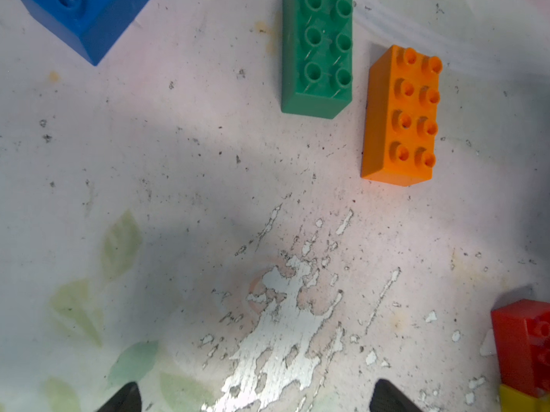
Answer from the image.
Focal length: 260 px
Operator: Which direction, right or left from the camera's perspective, does the green brick at (317, 12) travel if someone pushes it directly toward the orange brick at (405, 73)?
Robot: right
Operator: Sliding the green brick at (317, 12) straight sideways in the image until it meets the blue brick at (88, 16), which direction would it travel: right or left?
Robot: left
Operator: Sliding the blue brick at (88, 16) toward the orange brick at (405, 73)? Push it right or left, as the camera sees it?
Robot: right
